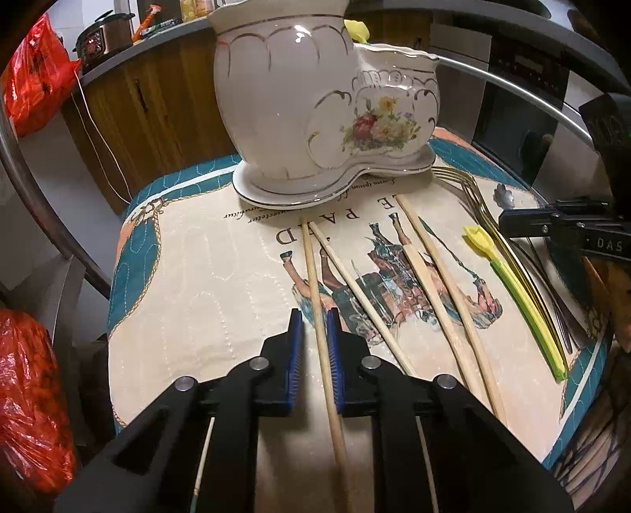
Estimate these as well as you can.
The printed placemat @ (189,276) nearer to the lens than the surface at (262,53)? no
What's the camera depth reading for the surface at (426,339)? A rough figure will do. 12 centimeters
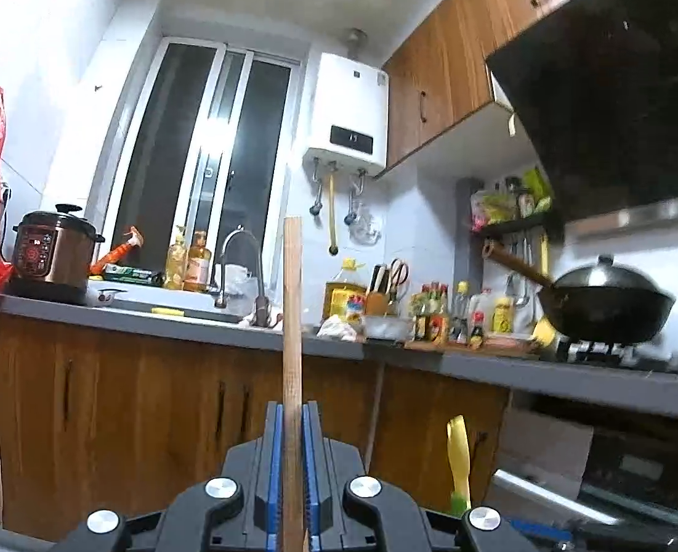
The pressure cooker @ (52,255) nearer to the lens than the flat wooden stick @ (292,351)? no
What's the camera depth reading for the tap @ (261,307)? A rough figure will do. 136 centimeters
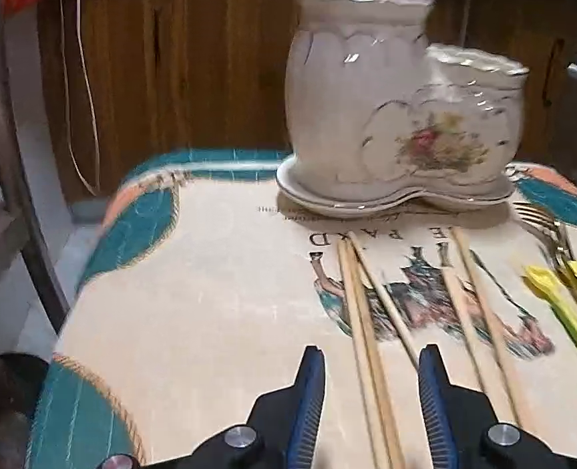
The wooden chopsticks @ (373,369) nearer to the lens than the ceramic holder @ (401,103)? yes
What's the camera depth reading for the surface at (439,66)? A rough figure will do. 24 centimeters
